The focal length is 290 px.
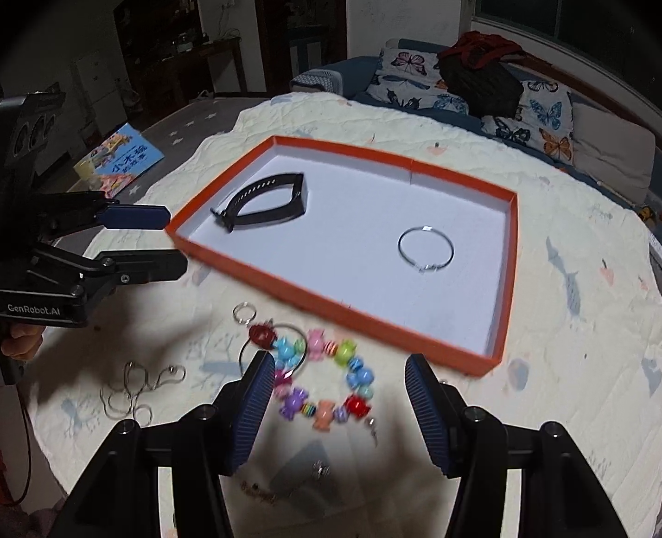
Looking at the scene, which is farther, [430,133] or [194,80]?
[194,80]

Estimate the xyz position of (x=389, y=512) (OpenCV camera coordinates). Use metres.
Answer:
(0.032, 0.135, 0.113)

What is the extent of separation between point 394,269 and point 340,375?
0.308ft

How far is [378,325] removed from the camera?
0.166 meters

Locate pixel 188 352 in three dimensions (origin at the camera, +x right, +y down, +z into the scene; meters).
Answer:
(-0.106, 0.061, 0.185)

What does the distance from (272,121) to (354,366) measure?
40.5 centimetres

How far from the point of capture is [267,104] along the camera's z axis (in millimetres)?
439

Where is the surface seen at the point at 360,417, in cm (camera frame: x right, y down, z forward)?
(1.7, 8.7, 15.0)

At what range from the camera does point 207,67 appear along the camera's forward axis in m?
2.272

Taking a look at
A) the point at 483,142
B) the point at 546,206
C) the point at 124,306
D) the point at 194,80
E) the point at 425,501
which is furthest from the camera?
the point at 194,80

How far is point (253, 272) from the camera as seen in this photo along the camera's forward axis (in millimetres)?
199

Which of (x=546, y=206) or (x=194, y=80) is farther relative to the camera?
(x=194, y=80)

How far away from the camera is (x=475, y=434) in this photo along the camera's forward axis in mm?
62

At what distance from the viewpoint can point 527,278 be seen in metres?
0.206

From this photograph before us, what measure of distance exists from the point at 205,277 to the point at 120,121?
4740 millimetres

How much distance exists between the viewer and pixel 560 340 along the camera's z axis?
0.167m

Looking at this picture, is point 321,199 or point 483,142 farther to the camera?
point 483,142

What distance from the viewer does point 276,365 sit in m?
0.175

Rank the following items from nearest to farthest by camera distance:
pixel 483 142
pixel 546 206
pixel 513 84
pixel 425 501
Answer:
pixel 425 501 < pixel 546 206 < pixel 483 142 < pixel 513 84

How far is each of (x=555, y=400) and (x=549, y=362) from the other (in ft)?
0.098

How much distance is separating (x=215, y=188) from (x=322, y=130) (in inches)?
7.39

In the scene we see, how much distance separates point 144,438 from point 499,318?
0.206 metres

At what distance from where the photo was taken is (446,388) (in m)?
0.089
